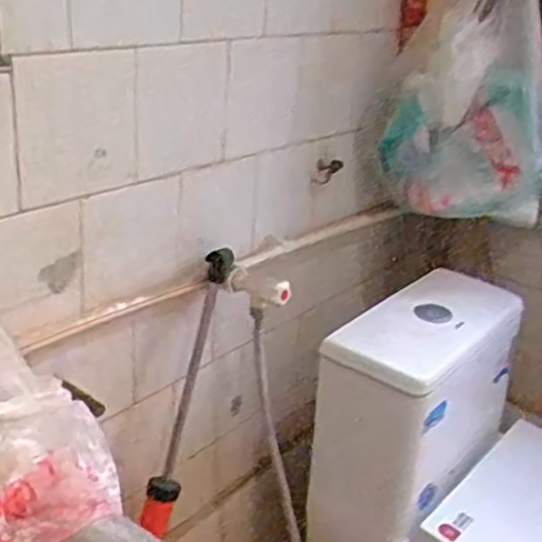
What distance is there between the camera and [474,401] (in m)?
1.06

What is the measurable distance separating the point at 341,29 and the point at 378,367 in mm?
470

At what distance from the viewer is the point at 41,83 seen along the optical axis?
70.8 centimetres

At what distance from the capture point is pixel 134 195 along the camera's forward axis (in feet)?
2.75

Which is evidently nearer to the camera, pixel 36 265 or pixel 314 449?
pixel 36 265

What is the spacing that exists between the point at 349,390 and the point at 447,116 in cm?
38.4

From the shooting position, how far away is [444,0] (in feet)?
3.13

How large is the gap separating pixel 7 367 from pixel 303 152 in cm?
54.0

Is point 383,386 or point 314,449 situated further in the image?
point 314,449

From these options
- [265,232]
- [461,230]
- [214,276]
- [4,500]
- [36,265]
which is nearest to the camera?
[4,500]

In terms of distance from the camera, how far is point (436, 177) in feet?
3.42

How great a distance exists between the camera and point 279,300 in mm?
902

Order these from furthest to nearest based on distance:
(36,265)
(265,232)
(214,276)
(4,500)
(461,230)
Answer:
(461,230), (265,232), (214,276), (36,265), (4,500)

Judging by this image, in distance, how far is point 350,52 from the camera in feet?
3.46

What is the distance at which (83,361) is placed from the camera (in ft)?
2.82

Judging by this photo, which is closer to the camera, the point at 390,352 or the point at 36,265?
the point at 36,265

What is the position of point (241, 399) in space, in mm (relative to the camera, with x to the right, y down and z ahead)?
(-43, 191, 1107)

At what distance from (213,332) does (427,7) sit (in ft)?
1.69

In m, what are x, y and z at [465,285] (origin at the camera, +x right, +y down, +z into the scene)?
(0.280, 0.021, 1.065)

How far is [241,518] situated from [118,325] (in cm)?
47.9

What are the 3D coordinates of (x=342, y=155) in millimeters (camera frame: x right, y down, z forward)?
(106, -169, 1104)

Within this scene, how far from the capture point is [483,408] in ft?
3.66

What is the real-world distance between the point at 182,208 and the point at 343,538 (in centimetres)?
55.4
